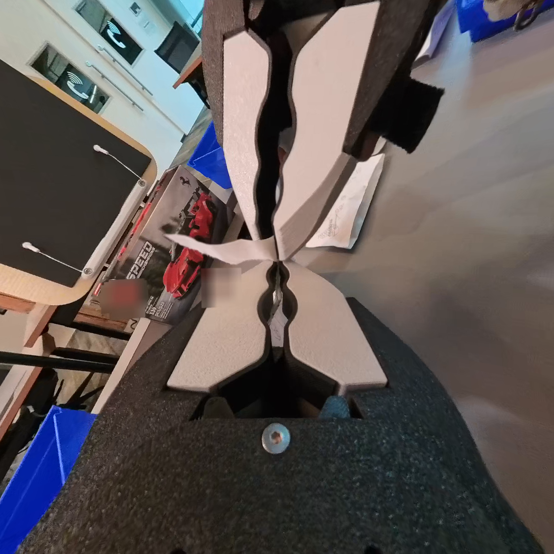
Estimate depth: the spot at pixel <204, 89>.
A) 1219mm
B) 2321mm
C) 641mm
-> B)
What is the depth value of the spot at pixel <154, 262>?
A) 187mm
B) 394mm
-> B)
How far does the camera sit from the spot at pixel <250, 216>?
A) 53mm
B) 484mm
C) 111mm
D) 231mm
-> C)
